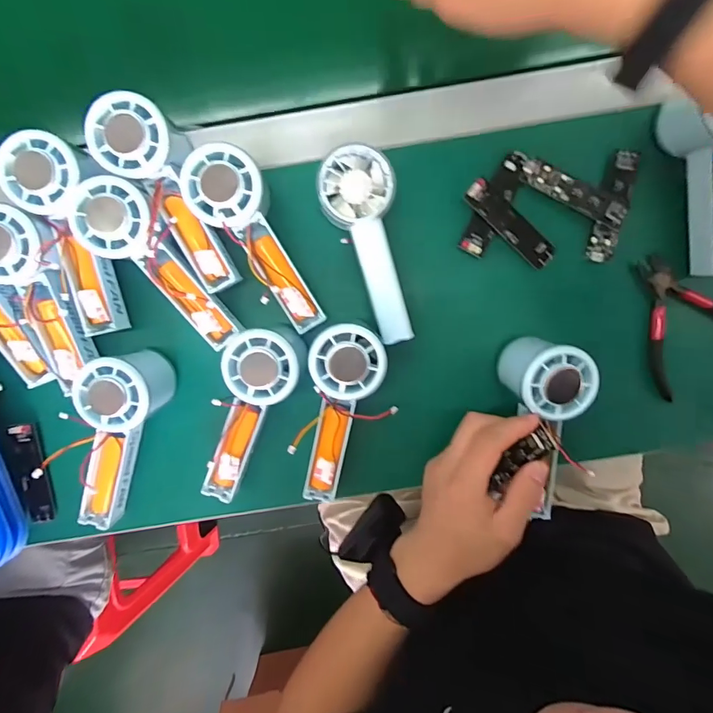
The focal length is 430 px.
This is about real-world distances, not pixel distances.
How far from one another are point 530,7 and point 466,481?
28.7 cm

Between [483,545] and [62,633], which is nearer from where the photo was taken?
[483,545]

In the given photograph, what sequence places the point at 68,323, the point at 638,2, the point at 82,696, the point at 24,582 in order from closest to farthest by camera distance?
the point at 638,2 → the point at 68,323 → the point at 24,582 → the point at 82,696

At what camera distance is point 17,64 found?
593 mm

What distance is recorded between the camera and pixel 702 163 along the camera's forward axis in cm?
33.5

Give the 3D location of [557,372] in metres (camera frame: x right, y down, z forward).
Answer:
(0.147, 0.011, 0.316)

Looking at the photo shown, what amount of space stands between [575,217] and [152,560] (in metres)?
1.419

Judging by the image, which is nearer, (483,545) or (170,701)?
(483,545)

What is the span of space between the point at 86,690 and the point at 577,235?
1.785 meters

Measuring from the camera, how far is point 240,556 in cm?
143.0

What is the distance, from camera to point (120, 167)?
1.037 ft

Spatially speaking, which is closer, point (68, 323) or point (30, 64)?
point (68, 323)

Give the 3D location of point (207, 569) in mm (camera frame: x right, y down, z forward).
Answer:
(-492, 702, 1420)

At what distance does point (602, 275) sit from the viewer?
0.370 metres

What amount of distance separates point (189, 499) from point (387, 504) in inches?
7.49

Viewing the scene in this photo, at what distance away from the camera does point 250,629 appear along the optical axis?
1378 mm

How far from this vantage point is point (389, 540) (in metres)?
0.386

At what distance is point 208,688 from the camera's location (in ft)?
4.343

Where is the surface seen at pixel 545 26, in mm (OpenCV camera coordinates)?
(100, -174, 227)

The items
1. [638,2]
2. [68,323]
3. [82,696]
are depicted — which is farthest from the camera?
[82,696]

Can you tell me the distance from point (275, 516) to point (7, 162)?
1.127 meters

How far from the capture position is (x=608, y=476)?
507 mm

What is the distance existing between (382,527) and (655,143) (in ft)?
1.333
